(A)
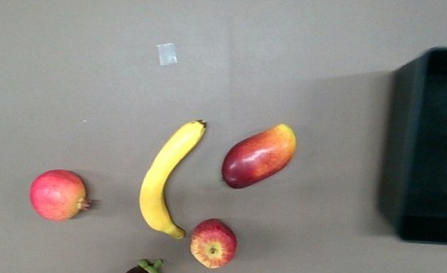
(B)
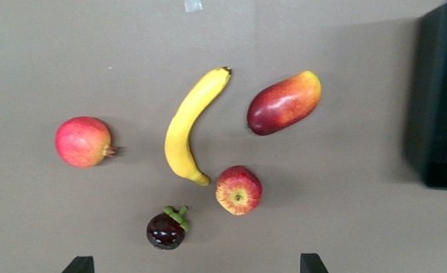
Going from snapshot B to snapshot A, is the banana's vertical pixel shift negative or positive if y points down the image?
Positive
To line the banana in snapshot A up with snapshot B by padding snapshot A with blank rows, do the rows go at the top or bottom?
Bottom
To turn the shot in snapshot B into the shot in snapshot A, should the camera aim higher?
Yes
